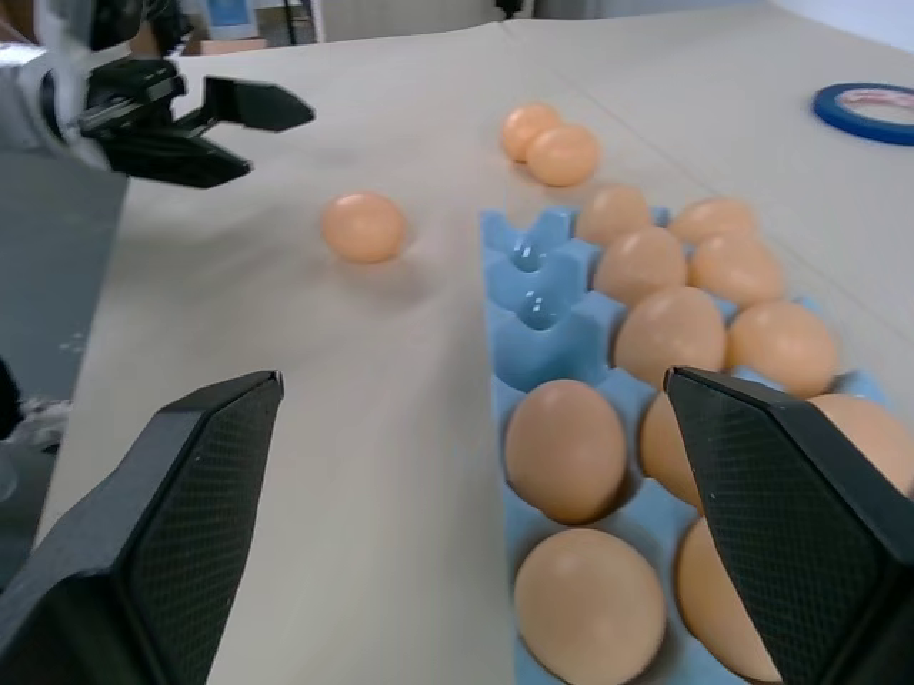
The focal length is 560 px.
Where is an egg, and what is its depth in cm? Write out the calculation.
Position in the image: (589, 595)
Endpoints: (516, 607), (664, 607)
Apparent span = 664 - 516 = 148 px
Actual span ≈ 4.1 cm
Depth = focal length × actual span / apparent span = 560 × 4.1 / 148 = 15.5 cm
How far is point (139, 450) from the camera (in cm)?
6.9
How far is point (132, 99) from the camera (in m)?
0.285
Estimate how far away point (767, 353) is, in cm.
21.6
